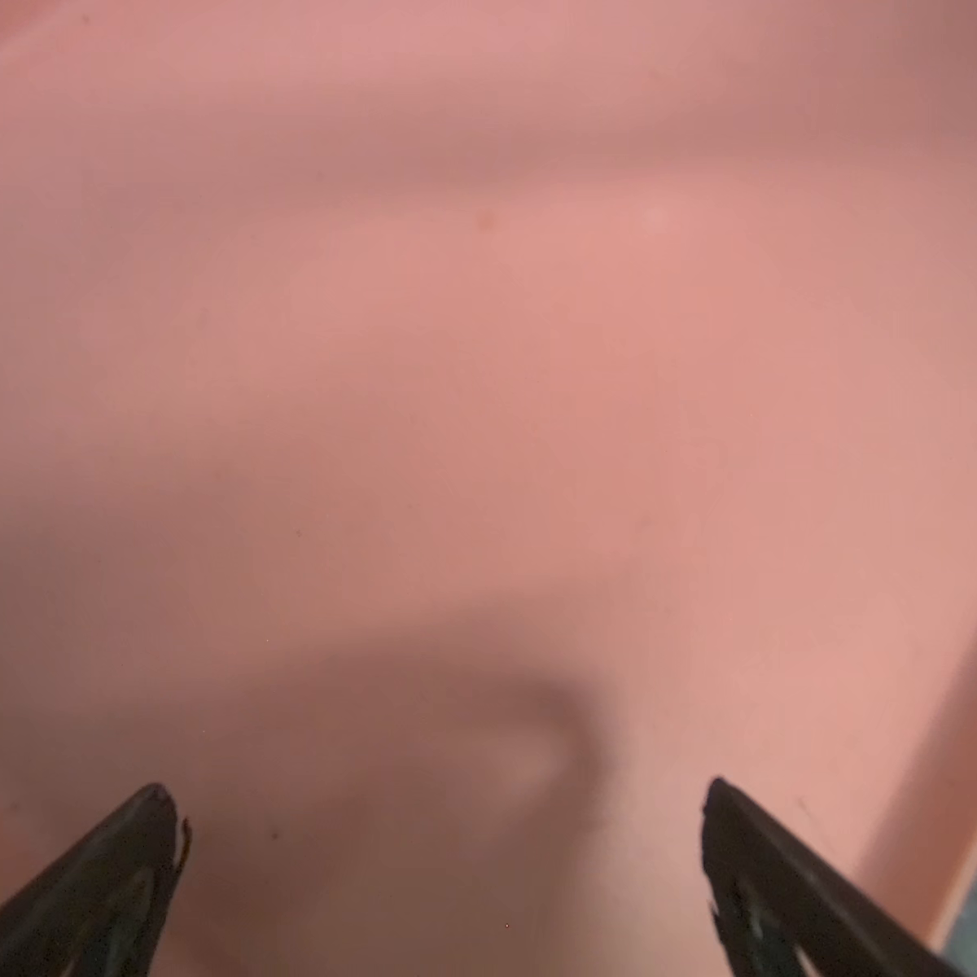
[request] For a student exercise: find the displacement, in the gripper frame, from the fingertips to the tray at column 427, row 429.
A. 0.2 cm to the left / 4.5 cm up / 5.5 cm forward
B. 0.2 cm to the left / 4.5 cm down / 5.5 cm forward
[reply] A.
